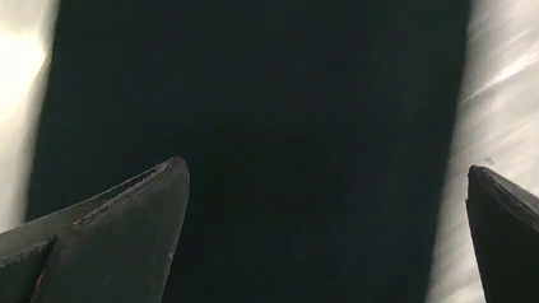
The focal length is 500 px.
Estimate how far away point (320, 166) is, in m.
0.270
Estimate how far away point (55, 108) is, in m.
0.213
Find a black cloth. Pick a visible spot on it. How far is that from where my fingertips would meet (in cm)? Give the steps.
Where the fingertips would meet: pixel (324, 174), depth ≈ 14.9 cm
Black cloth: pixel (263, 17), depth ≈ 25.5 cm
Forward = object depth - fingertip depth = 25.5 - 14.9 = 10.6 cm
Right of the fingertips ≈ -3.6 cm
Down from the fingertips ≈ -6.8 cm
Total distance = √(forward² + right² + down²) = √(10.6² + (-3.6)² + (-6.8)²) = 13.1 cm
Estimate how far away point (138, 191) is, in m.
0.117
